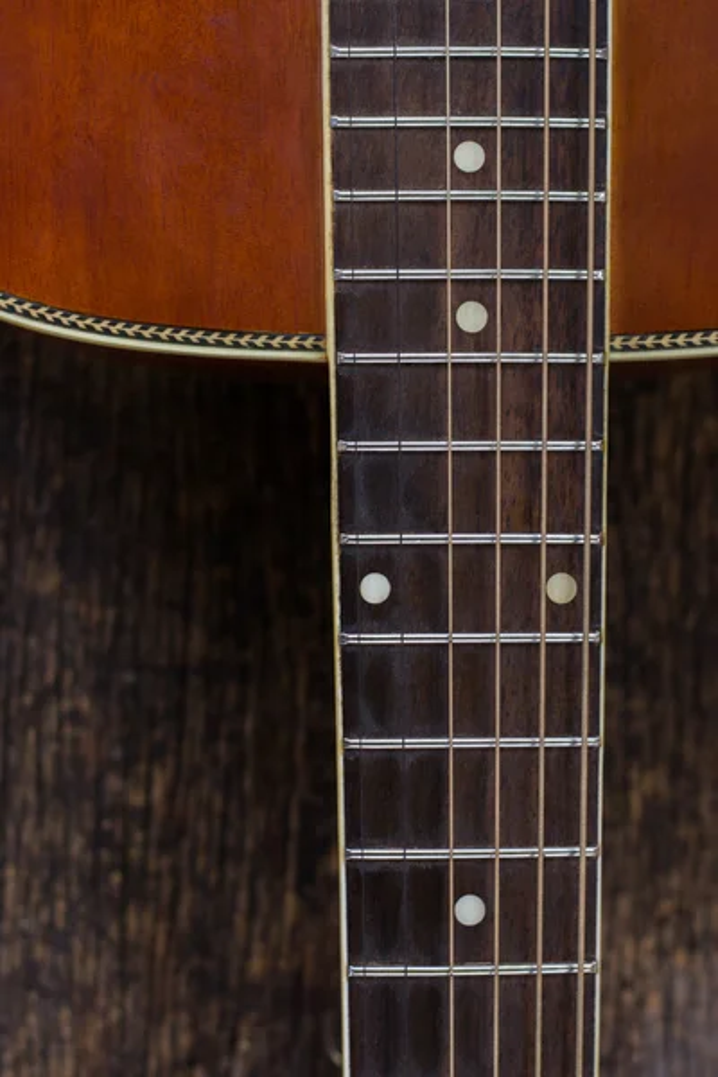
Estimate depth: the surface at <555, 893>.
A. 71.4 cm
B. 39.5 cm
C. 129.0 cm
B
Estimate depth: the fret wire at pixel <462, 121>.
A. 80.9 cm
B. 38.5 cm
B
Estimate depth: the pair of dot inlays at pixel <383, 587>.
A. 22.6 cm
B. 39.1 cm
B
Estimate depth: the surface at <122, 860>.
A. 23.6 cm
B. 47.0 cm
B
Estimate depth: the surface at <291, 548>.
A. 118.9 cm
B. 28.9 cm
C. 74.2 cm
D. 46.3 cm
D
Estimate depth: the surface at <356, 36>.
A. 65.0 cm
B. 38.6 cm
B
